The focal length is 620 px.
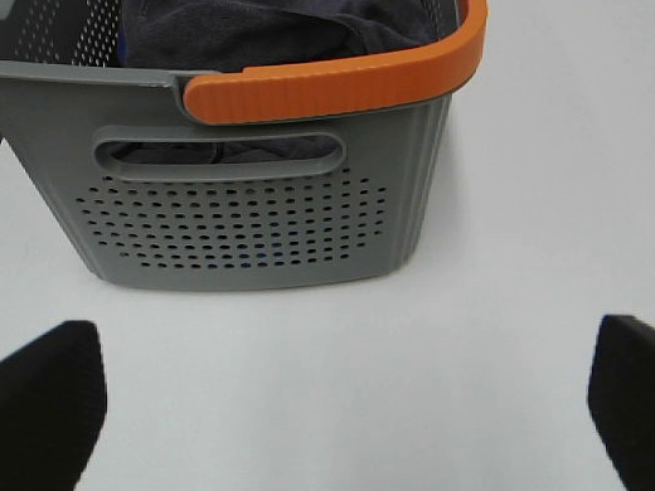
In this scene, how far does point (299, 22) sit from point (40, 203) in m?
0.235

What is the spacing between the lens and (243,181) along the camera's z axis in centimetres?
31.7

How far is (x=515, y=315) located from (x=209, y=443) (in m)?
0.202

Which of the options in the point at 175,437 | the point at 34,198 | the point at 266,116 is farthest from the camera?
the point at 34,198

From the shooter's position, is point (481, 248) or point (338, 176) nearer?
point (338, 176)

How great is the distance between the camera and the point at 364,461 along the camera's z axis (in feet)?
1.151

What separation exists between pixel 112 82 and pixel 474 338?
10.21 inches

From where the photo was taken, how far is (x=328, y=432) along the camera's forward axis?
14.20 inches

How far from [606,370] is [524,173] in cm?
38.3

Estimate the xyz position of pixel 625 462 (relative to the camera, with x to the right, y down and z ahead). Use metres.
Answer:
(0.052, 0.038, 0.111)

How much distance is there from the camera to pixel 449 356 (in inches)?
15.19

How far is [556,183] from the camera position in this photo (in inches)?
18.49

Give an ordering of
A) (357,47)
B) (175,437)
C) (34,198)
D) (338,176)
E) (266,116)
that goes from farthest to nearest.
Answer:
(34,198)
(357,47)
(175,437)
(338,176)
(266,116)

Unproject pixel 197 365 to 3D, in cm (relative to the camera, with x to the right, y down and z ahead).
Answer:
(-7.9, 7.2, 38.8)

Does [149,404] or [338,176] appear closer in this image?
[338,176]

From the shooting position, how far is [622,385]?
110 millimetres

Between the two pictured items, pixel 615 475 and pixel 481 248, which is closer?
pixel 615 475

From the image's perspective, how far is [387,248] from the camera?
15.33 inches

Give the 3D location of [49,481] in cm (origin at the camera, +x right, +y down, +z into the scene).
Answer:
(-4.4, 3.7, 10.5)

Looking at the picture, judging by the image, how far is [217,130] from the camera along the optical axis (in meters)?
0.281

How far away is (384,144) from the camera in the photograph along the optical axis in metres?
0.306

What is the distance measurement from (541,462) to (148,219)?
25.3 centimetres

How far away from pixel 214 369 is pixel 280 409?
0.048m
